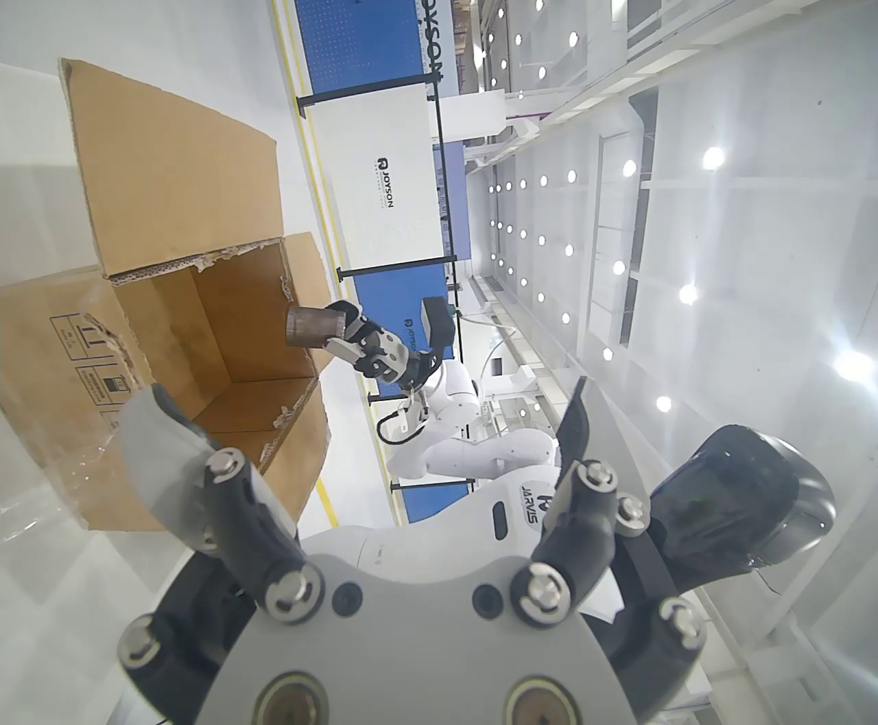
Depth comparison of the cylinder and the brown cardboard box: the farther is the brown cardboard box.
The cylinder is approximately 0.07 m in width.
